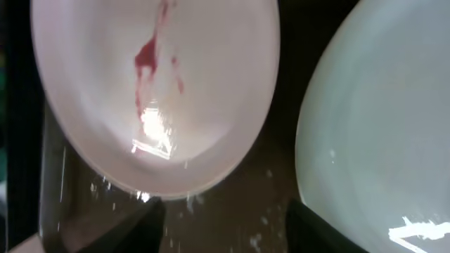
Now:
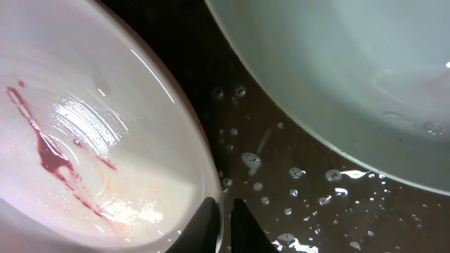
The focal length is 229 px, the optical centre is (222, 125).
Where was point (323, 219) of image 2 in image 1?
out of view
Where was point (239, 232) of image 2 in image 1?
on the gripper
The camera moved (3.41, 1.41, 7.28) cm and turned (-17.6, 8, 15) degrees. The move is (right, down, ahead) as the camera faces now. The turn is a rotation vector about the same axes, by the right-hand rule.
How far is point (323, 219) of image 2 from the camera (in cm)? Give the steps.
Same point in image 1: out of view, so can't triangulate
Estimated depth ≈ 10.6 cm
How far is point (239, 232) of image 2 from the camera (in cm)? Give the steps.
Same point in image 1: it moves with the camera, so can't triangulate
Estimated depth ≈ 6.5 cm
